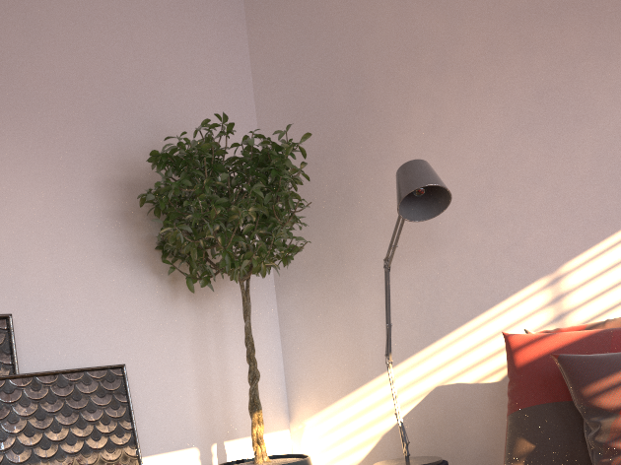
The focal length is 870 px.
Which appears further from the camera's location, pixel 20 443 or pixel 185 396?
pixel 185 396

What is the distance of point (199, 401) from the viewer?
3.90m

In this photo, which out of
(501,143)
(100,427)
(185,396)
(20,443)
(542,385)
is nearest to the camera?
(542,385)

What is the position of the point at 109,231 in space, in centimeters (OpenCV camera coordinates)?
(-85, -1, 372)

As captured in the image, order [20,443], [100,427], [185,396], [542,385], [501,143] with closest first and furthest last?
[542,385] → [20,443] → [100,427] → [501,143] → [185,396]

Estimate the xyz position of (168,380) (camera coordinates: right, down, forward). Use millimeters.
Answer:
(-627, 651, 3790)

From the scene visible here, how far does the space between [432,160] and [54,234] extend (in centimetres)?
160

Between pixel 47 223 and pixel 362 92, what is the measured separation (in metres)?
1.52

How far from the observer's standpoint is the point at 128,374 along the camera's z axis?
3.64 meters

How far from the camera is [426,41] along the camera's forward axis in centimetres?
382

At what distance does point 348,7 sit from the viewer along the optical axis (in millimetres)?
4121

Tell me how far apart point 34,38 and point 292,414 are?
6.84 ft

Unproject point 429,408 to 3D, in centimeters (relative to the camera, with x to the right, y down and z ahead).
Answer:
(51, 76, 373)

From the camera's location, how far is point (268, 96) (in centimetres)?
446

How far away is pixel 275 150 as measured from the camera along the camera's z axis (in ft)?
12.0

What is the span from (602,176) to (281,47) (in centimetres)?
181

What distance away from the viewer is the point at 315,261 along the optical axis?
13.8 ft

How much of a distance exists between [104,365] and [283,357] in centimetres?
118

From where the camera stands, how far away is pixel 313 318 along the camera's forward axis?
4202 mm

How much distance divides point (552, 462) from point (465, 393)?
3.68 ft

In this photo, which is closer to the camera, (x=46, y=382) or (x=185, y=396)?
(x=46, y=382)

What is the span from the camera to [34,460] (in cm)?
304

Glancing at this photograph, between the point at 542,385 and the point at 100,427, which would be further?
the point at 100,427
